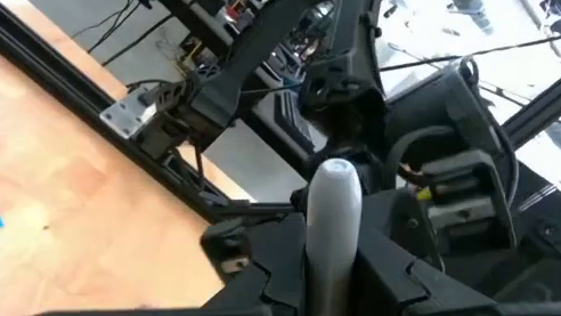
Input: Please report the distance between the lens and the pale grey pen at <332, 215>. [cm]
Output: 7.5 centimetres
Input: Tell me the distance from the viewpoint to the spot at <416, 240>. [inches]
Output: 7.8 inches
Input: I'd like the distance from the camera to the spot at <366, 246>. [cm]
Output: 7.9 centimetres
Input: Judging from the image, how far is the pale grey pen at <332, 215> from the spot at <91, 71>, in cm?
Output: 62.3 centimetres
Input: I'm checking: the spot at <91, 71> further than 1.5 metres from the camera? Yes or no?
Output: no
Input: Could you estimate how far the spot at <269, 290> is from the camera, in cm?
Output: 6.2 centimetres
